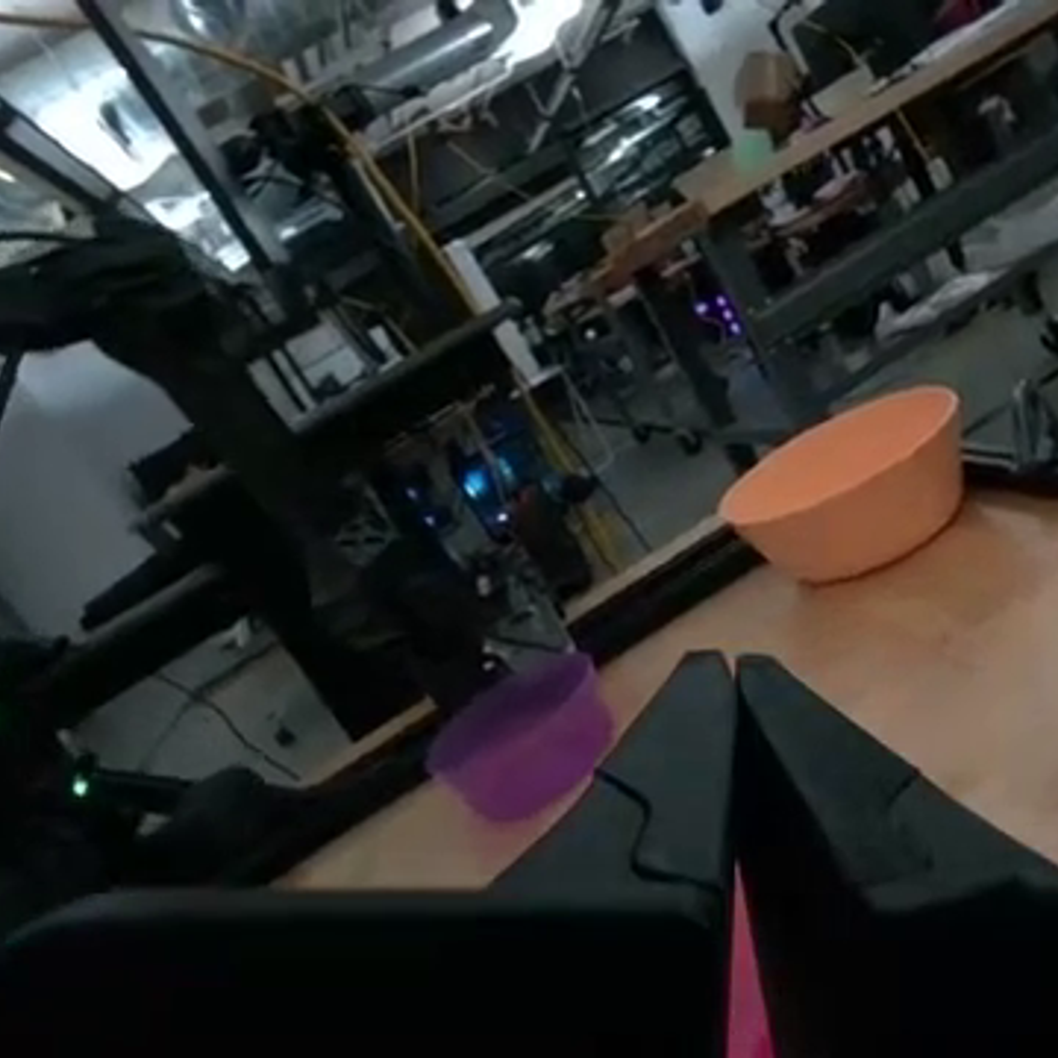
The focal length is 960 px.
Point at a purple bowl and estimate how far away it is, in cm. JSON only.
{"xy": [515, 750], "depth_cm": 54.7}
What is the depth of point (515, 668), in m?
0.691
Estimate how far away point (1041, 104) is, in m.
2.550
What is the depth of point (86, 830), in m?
0.488
